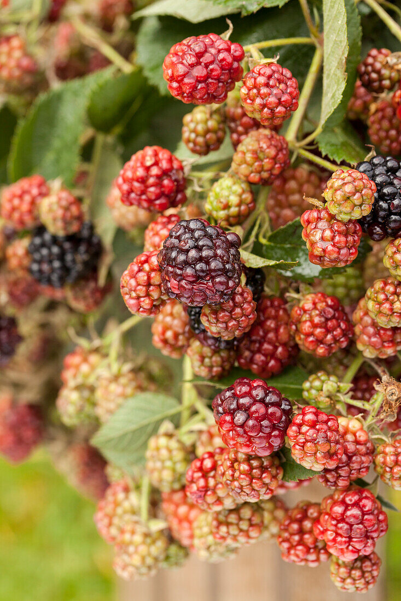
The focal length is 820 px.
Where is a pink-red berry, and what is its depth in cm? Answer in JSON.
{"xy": [203, 69], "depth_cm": 20.8}
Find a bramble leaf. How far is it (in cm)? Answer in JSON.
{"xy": [133, 427], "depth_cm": 26.5}
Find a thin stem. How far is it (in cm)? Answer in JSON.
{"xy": [304, 95], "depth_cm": 23.3}
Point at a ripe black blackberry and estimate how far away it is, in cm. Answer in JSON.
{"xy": [199, 263], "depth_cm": 19.8}
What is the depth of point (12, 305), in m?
0.319
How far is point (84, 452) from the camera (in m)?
0.360
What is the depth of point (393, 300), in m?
0.207
